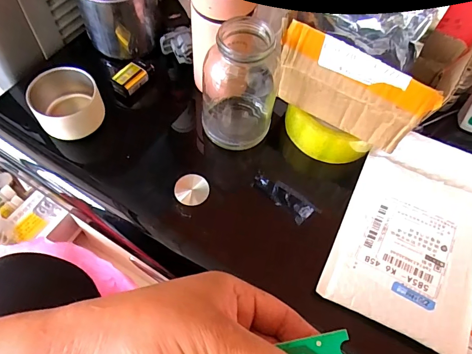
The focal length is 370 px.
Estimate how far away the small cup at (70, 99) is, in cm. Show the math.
Edge pixels: (26, 102), (103, 102)
True span: about 8.0 cm
Span in pixels = 103 - 26 = 77 px
Distance = focal length * true span / span in pixels = 370 * 8.0 / 77 = 38.4 cm
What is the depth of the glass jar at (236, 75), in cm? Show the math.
Edge pixels: (243, 16), (236, 150)
True span: about 13.3 cm
Span in pixels = sqrt((243 - 236)^2 + (150 - 16)^2) = 134 px
Distance = focal length * true span / span in pixels = 370 * 13.3 / 134 = 36.7 cm
